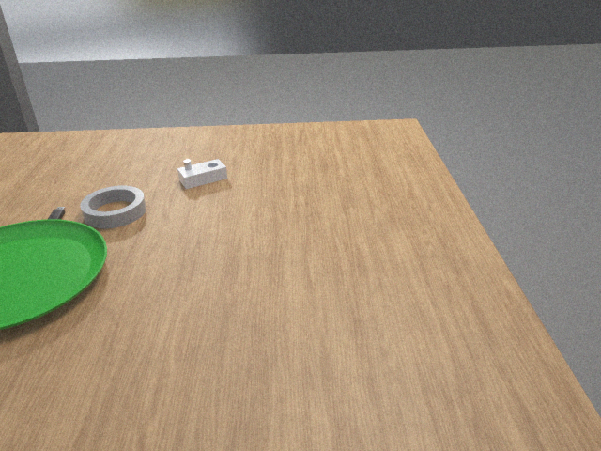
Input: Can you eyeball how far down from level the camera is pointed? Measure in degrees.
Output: 32
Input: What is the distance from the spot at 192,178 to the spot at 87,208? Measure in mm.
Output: 188
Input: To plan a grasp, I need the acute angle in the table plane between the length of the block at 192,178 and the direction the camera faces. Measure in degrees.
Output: 62
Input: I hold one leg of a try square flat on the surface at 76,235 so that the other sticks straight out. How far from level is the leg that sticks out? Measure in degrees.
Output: 68
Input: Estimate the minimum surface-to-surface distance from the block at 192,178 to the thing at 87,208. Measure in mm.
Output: 80
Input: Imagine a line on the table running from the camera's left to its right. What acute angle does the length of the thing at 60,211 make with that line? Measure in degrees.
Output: 86
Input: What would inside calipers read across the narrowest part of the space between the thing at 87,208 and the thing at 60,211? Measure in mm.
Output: 34
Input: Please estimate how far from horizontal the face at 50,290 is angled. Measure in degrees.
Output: 0
